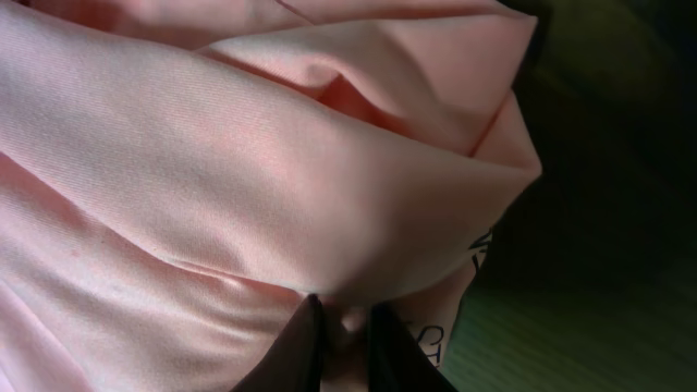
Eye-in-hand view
(1) Give the straight-line distance between the pink fabric at pixel [251, 163] and the tool tip. Report lengths in centimeters.
Solution: 4.9
